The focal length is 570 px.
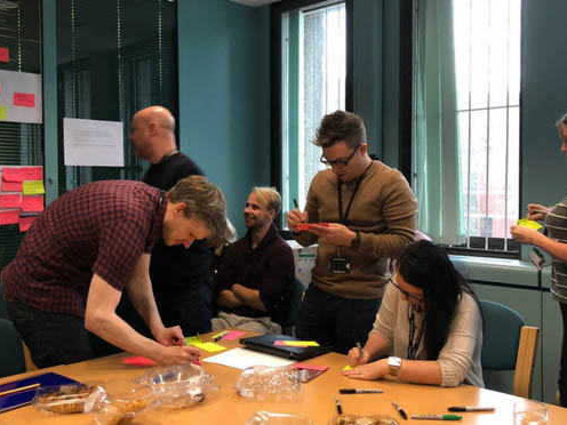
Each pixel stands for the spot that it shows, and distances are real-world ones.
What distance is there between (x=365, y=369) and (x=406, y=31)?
2751 millimetres

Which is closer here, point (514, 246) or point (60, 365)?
point (60, 365)

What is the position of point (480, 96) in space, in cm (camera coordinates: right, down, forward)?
(123, -72, 360)

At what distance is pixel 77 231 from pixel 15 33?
2.18m

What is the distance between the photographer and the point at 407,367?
67.5 inches

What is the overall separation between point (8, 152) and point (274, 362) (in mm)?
2303

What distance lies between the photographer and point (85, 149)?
3.69 m

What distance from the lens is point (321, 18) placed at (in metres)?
4.39

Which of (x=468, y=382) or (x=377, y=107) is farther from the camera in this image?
(x=377, y=107)

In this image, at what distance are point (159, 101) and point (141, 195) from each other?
2484 mm

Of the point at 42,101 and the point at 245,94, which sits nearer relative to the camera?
the point at 42,101

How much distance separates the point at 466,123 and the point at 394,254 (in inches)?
66.0

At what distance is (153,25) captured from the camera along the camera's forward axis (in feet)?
13.4

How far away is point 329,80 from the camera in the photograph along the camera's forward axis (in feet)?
14.1

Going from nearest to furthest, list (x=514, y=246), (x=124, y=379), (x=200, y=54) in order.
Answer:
(x=124, y=379) < (x=514, y=246) < (x=200, y=54)

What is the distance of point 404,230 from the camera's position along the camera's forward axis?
7.74 feet

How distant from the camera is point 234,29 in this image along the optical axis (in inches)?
180

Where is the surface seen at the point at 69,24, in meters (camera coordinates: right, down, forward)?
(-1.37, -1.20, 3.64)

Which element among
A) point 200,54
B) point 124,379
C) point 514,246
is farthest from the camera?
point 200,54

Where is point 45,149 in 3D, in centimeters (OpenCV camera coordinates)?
(-147, -39, 350)

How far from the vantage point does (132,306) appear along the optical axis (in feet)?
8.51

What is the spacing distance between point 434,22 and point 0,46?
268 centimetres

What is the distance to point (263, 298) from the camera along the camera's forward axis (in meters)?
3.02
